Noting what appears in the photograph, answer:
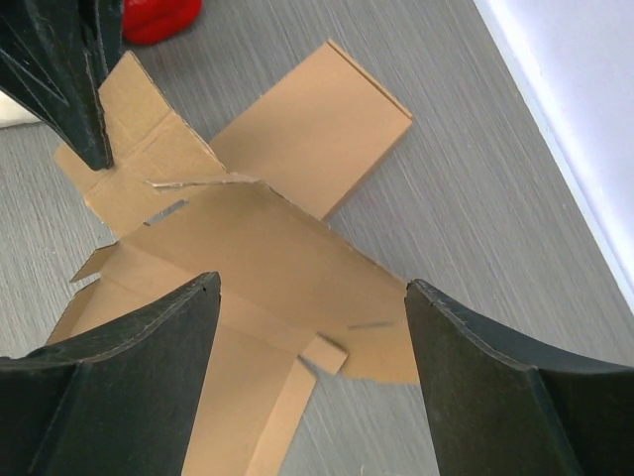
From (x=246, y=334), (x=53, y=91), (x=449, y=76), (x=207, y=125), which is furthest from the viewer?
(x=449, y=76)

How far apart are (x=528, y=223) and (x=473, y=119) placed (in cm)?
14.6

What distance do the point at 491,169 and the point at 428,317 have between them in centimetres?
41.3

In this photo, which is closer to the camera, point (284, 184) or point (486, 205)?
point (284, 184)

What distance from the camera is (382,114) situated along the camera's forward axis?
0.423 m

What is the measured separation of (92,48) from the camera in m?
0.167

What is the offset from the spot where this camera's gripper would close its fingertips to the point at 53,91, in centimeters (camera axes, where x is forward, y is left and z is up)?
(2.6, 11.8, 8.5)

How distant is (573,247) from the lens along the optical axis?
47.4cm

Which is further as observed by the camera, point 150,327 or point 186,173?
point 186,173

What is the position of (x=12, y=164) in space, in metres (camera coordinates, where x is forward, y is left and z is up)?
(0.364, 0.291, 0.070)

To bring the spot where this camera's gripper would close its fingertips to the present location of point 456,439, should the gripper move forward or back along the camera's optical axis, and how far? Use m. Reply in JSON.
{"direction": "back", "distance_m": 0.053}

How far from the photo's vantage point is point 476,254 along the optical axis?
0.445m

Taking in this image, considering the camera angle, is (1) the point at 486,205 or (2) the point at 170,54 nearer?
(2) the point at 170,54

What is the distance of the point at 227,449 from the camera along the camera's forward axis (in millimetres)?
349

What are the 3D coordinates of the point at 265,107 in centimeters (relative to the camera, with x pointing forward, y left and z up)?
(39.7, 5.4, 13.3)

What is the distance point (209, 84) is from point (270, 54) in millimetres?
82

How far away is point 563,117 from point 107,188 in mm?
531

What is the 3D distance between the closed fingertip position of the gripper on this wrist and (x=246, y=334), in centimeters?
23.4

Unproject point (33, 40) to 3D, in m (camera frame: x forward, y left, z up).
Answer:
(0.162, 0.120, 0.083)

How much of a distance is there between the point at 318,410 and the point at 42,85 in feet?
1.089

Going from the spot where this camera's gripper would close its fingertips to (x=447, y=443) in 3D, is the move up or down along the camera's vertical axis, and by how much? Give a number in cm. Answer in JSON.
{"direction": "down", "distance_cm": 3.6}

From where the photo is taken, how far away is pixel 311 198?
1.264 ft

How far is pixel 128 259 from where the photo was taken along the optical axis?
263mm

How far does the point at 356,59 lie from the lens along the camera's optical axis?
46.9 centimetres

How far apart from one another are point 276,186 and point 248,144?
0.052m

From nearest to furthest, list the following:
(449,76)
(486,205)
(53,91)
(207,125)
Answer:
(53,91) < (207,125) < (486,205) < (449,76)

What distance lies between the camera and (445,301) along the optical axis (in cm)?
11.3
